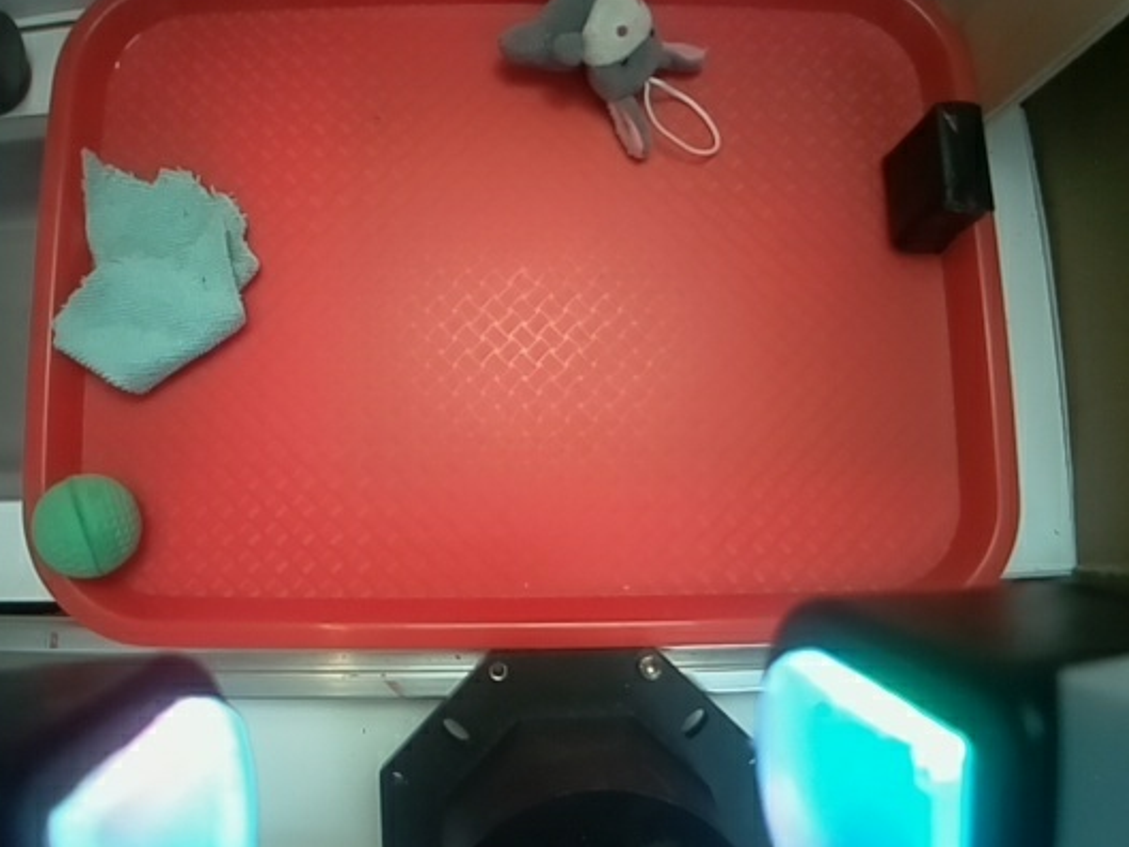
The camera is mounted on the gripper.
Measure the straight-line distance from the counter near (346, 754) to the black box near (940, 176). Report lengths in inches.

roughly 13.0 in

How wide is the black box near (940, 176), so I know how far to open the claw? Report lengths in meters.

Just about 0.043 m.

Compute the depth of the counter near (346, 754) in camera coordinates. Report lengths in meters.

About 0.284 m from the camera.

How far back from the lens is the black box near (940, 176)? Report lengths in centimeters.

Close to 26.5 cm.

